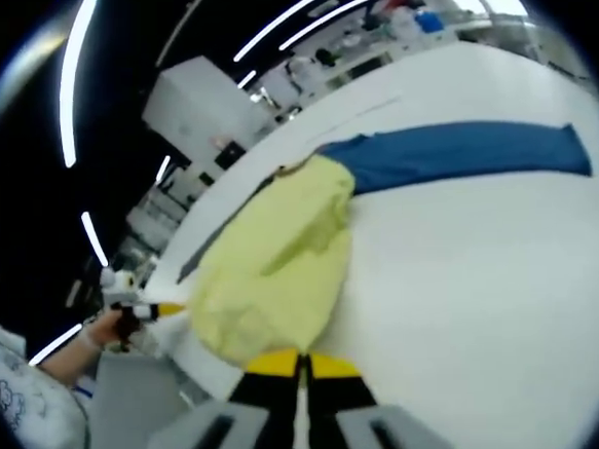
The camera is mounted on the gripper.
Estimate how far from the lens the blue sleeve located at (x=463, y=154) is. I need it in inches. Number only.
6.6

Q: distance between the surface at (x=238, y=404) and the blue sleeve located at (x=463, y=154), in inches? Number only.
10.4

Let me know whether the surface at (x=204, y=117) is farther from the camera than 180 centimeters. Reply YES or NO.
YES

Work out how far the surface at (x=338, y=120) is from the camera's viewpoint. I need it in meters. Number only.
0.517

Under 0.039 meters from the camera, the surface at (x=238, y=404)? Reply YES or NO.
NO

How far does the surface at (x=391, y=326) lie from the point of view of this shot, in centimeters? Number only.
12.7

